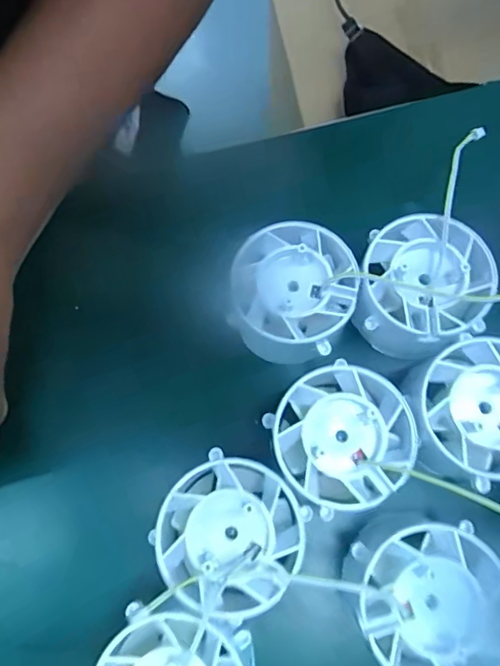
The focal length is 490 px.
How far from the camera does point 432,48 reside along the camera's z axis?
772mm

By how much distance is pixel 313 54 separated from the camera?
67.1 centimetres

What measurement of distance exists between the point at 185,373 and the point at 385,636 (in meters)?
0.127

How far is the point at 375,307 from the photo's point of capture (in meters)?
0.186

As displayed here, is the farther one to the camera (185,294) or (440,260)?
(185,294)

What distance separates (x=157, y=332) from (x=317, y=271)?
0.079 m

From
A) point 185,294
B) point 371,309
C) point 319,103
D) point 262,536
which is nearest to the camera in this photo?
point 262,536

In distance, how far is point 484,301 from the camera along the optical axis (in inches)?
7.03

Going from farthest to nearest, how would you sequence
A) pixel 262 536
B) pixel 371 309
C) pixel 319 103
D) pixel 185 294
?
pixel 319 103 > pixel 185 294 > pixel 371 309 > pixel 262 536

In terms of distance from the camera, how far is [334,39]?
65.2 cm

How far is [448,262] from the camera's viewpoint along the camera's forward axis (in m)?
0.187

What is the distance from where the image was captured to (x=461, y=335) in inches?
7.36

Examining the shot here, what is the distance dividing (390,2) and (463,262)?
0.759 metres

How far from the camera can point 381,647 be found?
0.153m

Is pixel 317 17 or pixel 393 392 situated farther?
pixel 317 17

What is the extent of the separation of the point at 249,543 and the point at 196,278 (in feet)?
0.357

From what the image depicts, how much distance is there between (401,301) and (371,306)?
0.011m

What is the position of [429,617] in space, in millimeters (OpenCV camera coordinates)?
(59, 93, 160)

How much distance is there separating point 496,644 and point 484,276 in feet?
0.414

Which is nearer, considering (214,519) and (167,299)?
(214,519)

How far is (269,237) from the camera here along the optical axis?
194mm

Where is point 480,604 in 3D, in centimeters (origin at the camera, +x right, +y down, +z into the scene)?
(7.3, 8.6, 15.5)

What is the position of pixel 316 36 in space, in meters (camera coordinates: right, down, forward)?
(0.092, -0.413, 0.679)
